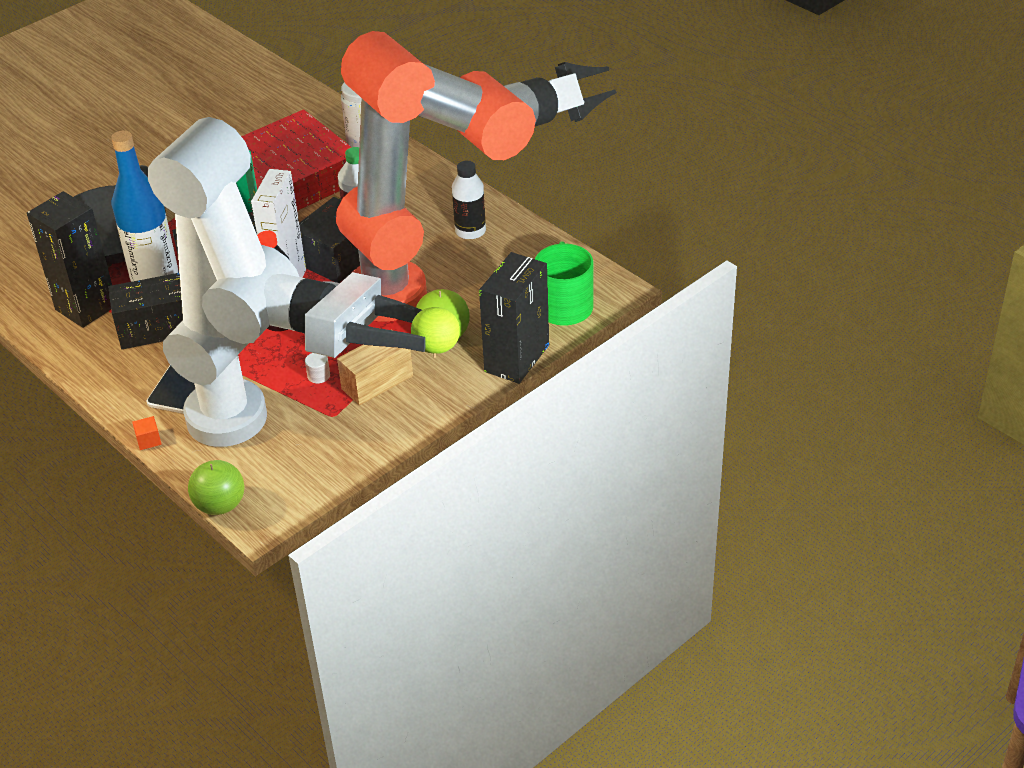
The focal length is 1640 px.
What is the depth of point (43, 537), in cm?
321.8
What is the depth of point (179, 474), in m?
2.334
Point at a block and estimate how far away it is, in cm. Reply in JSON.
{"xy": [373, 371], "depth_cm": 240.2}
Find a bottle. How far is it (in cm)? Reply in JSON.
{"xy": [140, 217], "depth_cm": 248.2}
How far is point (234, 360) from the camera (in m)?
2.314
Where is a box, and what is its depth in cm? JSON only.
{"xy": [72, 258], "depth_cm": 249.3}
